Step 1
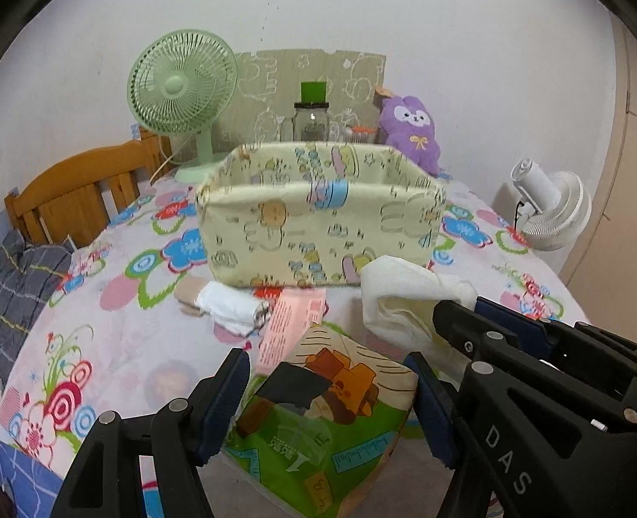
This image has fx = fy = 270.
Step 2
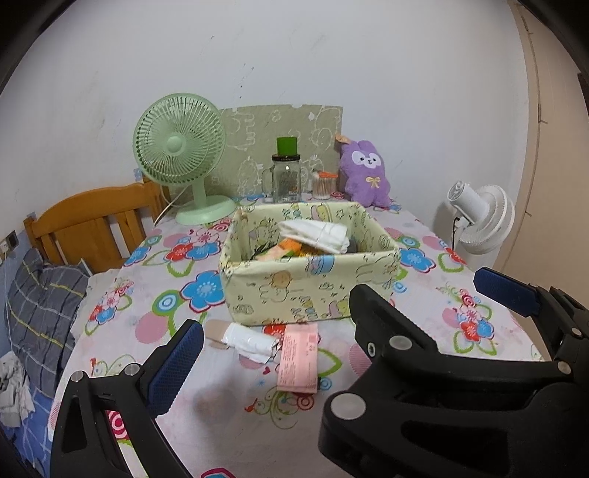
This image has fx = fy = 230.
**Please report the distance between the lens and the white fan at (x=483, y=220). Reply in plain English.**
The camera is separated from the white fan at (x=483, y=220) by 610 mm.

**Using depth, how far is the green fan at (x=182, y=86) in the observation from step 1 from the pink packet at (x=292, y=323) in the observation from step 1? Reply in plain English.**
A straight line from the green fan at (x=182, y=86) in the observation from step 1 to the pink packet at (x=292, y=323) in the observation from step 1 would be 437 mm long.

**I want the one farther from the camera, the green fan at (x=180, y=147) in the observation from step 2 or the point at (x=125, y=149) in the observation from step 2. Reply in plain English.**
Seen from the camera, of the green fan at (x=180, y=147) in the observation from step 2 and the point at (x=125, y=149) in the observation from step 2 the further one is the point at (x=125, y=149) in the observation from step 2.

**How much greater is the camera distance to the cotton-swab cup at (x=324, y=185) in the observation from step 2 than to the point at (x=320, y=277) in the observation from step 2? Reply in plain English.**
The extra depth of the cotton-swab cup at (x=324, y=185) in the observation from step 2 over the point at (x=320, y=277) in the observation from step 2 is 411 mm.

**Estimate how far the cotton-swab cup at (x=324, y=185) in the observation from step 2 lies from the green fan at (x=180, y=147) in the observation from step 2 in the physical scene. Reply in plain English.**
The Euclidean distance from the green fan at (x=180, y=147) in the observation from step 2 to the cotton-swab cup at (x=324, y=185) in the observation from step 2 measures 405 mm.

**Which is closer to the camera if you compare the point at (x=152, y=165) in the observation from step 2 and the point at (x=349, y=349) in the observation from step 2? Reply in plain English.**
Looking at the point at (x=152, y=165) in the observation from step 2 and the point at (x=349, y=349) in the observation from step 2, the camera sits closer to the point at (x=349, y=349) in the observation from step 2.

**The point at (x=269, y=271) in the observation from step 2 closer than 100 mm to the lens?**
No.

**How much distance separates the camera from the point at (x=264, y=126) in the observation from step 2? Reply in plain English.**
From where the picture was taken, the point at (x=264, y=126) in the observation from step 2 is about 621 mm away.

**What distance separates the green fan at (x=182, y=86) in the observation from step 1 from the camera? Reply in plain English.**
The green fan at (x=182, y=86) in the observation from step 1 lies at roughly 342 mm from the camera.

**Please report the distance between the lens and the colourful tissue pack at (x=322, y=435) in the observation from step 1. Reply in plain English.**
The distance between the lens and the colourful tissue pack at (x=322, y=435) in the observation from step 1 is 75 mm.

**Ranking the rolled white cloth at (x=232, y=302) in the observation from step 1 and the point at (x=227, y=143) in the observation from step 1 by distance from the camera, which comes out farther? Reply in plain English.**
Of the two, the rolled white cloth at (x=232, y=302) in the observation from step 1 and the point at (x=227, y=143) in the observation from step 1, the farther is the point at (x=227, y=143) in the observation from step 1.

